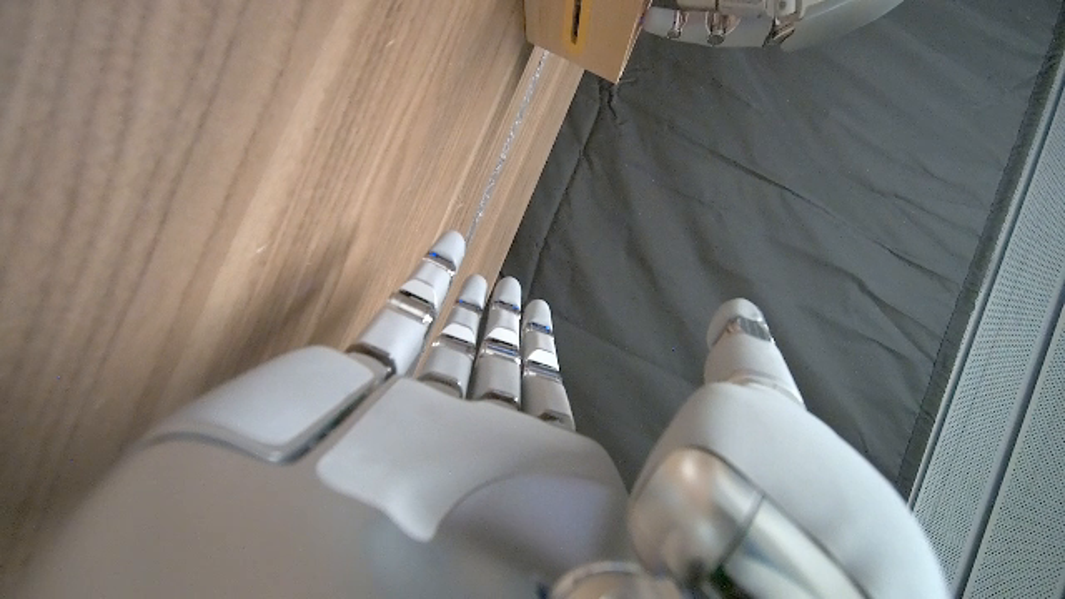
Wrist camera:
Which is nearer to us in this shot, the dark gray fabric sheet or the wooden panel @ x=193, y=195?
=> the wooden panel
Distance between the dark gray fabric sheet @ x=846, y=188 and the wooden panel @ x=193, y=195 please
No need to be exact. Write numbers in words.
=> eighty-eight centimetres
